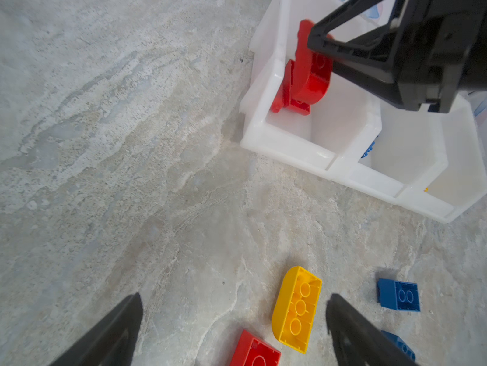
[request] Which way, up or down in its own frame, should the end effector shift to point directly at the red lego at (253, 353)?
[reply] Down
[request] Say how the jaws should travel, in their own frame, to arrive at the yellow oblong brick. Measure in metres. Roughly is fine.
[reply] Right 0.06 meters, down 0.10 meters, forward 0.07 meters
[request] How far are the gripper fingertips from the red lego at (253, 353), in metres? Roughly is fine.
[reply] 0.11 meters
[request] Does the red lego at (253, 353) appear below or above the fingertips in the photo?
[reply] Below
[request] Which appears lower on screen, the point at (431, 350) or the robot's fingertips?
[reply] The point at (431, 350)
